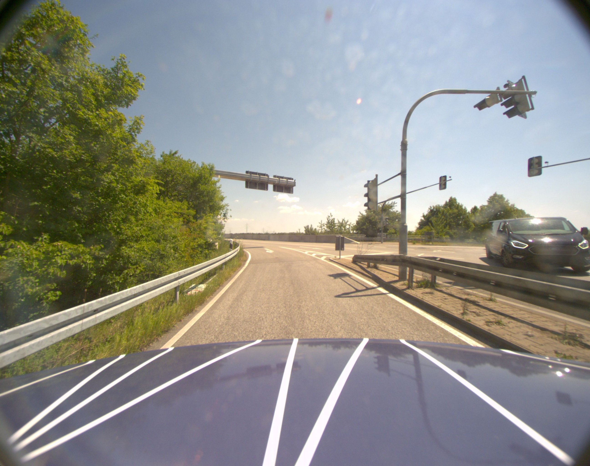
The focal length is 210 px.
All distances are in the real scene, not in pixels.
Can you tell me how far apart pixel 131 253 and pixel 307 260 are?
30.2 ft

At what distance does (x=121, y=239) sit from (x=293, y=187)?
22273 millimetres

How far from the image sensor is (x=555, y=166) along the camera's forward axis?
13.4 metres

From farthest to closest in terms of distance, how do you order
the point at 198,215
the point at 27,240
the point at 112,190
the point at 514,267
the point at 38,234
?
the point at 198,215 → the point at 514,267 → the point at 112,190 → the point at 38,234 → the point at 27,240

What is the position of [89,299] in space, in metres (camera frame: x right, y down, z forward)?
(-3.96, 1.22, 3.97)

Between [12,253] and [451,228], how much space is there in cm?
4623

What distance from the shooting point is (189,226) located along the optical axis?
11.6 m

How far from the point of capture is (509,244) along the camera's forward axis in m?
8.07

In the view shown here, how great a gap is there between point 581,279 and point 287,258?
11.9 meters

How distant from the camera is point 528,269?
8.20 meters

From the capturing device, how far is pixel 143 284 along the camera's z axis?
20.0 feet

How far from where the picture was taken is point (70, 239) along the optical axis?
11.5ft

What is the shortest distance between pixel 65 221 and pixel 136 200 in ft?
4.05

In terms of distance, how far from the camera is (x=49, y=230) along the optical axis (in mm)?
3635

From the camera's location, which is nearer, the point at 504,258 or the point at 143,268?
the point at 143,268

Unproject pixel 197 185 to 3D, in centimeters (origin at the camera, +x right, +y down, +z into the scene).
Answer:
(-637, -321, 1343)

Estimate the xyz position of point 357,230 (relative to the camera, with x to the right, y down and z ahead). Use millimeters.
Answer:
(10348, -789, 35027)

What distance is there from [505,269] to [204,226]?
1388cm

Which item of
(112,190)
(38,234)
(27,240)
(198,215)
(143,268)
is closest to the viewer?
(27,240)

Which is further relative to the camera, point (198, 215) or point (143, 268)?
point (198, 215)

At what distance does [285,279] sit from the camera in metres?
7.57

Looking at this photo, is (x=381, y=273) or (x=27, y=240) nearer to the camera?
(x=27, y=240)

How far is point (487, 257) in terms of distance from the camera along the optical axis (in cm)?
1120
